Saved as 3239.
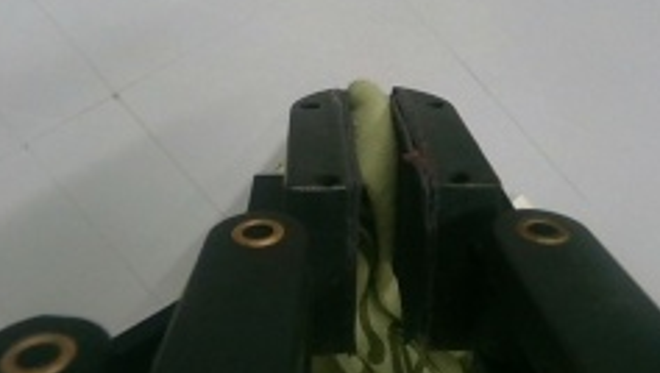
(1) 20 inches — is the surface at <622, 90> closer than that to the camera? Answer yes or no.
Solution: Yes.
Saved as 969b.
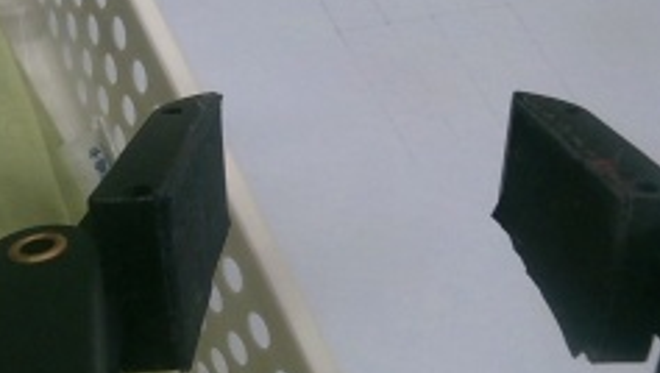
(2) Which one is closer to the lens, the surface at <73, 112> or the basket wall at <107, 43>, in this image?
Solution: The basket wall at <107, 43>.
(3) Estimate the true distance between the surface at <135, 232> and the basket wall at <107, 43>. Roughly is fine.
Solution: 4 inches.
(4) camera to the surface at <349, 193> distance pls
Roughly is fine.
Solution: 9 inches.
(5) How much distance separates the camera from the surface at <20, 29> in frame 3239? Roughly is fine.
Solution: 7 inches.
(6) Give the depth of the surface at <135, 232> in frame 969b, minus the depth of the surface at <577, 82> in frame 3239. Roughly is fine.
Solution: -7 inches.
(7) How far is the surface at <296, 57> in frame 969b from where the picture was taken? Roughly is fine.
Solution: 10 inches.
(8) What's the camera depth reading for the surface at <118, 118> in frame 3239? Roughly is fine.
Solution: 7 inches.
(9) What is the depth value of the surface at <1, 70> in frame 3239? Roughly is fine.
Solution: 7 inches.
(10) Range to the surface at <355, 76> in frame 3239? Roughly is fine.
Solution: 9 inches.
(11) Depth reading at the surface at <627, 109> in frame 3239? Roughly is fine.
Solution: 11 inches.
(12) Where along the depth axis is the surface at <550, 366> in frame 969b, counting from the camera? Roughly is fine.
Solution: 9 inches.
